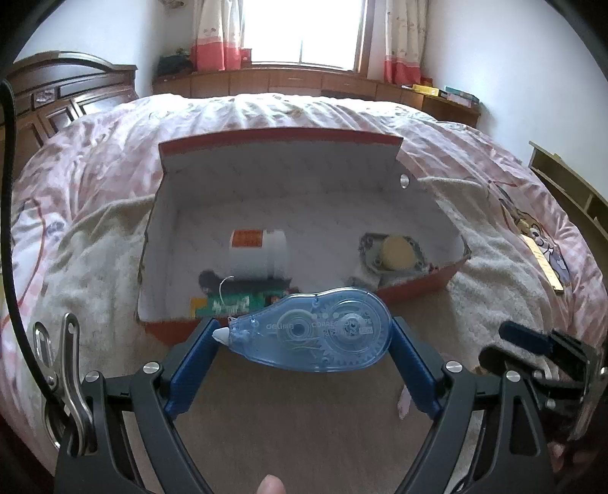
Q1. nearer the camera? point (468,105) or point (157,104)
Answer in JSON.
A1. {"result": "point (157,104)"}

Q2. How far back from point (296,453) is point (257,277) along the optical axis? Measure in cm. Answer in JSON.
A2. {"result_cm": 6.4}

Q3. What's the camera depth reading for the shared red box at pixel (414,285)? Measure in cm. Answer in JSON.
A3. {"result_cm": 16.9}

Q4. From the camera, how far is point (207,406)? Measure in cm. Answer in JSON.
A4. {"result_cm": 13.0}

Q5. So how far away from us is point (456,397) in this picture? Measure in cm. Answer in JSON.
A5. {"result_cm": 5.3}

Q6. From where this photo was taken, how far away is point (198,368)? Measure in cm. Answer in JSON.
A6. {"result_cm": 8.1}

